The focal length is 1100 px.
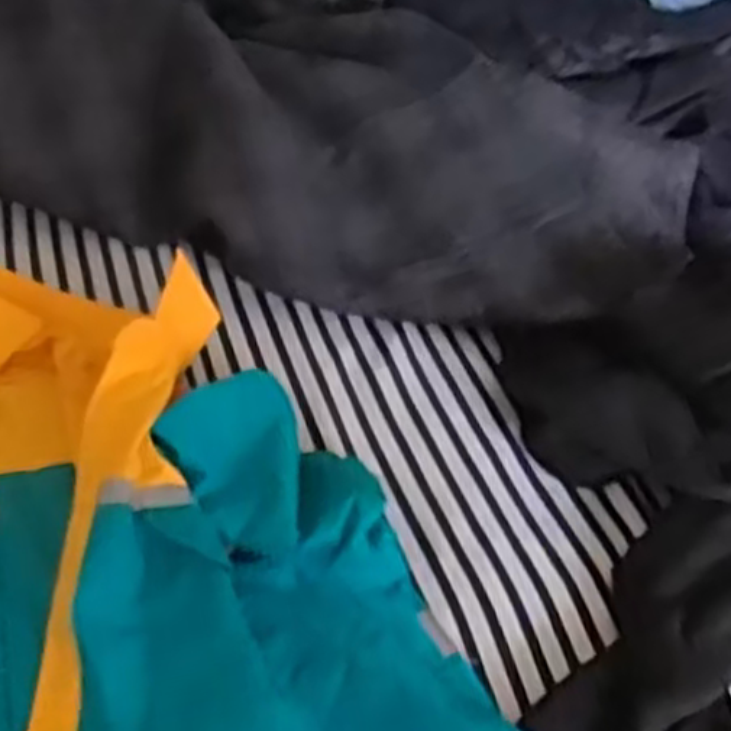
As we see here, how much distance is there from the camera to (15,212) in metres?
0.92

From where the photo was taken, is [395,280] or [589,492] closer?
[589,492]

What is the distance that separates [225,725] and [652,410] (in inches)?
13.49

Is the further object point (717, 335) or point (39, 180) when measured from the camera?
point (39, 180)

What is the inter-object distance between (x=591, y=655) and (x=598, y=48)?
577 millimetres

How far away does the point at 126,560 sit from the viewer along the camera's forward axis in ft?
2.08

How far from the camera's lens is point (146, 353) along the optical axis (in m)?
0.72

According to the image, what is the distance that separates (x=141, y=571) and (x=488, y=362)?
0.33m

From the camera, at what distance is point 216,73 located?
2.972 ft

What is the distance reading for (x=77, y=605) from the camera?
0.63 meters

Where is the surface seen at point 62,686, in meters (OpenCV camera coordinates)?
(-0.170, 0.180, 0.613)

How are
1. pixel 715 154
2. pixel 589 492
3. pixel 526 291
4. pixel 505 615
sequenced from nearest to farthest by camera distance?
pixel 505 615 < pixel 589 492 < pixel 526 291 < pixel 715 154

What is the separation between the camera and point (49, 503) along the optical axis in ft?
2.32

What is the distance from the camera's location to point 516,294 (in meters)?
0.85

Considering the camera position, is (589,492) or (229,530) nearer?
(229,530)

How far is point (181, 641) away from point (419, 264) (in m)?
0.39

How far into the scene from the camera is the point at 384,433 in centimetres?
79.1

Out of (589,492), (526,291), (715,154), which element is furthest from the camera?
(715,154)

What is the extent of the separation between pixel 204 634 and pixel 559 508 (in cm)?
26.6

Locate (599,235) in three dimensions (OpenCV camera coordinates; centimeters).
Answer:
(18.8, -10.5, 88.8)

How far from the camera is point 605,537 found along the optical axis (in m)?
0.73

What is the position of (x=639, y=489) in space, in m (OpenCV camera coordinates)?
(0.188, 0.086, 0.766)

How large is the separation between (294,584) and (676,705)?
0.737ft
